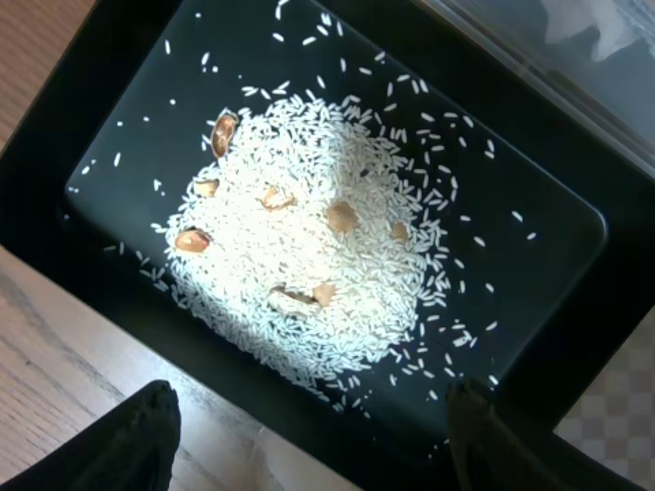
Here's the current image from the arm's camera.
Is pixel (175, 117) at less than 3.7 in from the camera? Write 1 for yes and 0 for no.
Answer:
0
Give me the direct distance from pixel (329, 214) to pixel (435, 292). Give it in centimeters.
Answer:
7.0 cm.
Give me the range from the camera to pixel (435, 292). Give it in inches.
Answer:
9.3 in.
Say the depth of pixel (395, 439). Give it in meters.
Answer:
0.246 m.
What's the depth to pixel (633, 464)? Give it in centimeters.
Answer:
25.1 cm.
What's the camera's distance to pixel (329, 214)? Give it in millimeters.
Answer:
229 mm.
